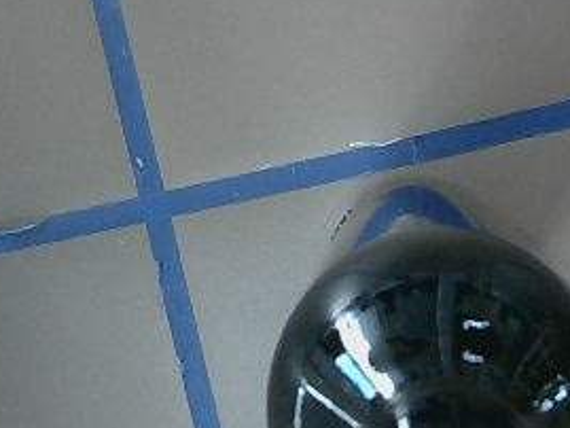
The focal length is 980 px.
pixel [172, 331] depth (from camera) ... 0.375 m
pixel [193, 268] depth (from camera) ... 0.370 m
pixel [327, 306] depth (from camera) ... 0.208 m
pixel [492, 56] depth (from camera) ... 0.335 m
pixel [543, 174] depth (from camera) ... 0.338 m
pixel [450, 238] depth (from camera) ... 0.210 m
